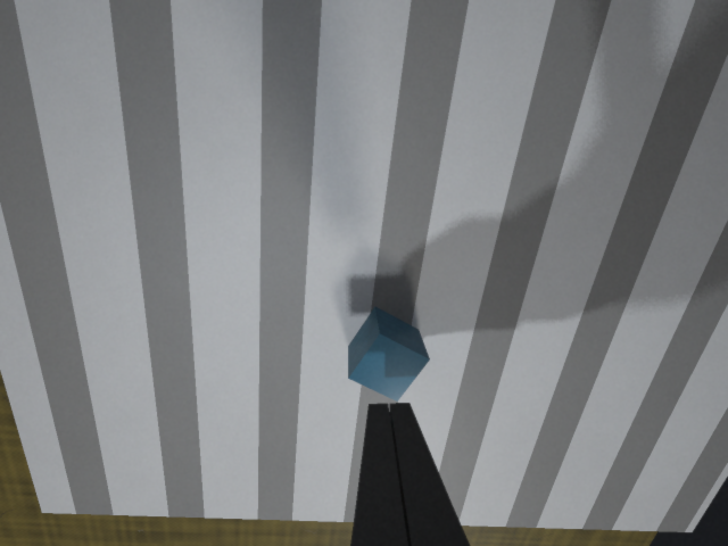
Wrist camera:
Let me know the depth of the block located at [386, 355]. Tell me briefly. The block located at [386, 355] has a depth from the camera of 0.147 meters.
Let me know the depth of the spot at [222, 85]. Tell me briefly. The spot at [222, 85] has a depth from the camera of 0.132 meters.
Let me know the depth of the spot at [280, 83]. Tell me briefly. The spot at [280, 83] has a depth from the camera of 0.132 meters.
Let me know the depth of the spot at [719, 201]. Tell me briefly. The spot at [719, 201] has a depth from the camera of 0.156 meters.
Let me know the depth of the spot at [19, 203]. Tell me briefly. The spot at [19, 203] has a depth from the camera of 0.143 meters.
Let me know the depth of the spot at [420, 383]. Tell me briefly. The spot at [420, 383] has a depth from the camera of 0.183 meters.
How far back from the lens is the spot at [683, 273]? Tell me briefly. Measured from the camera, the spot at [683, 273] is 0.167 meters away.
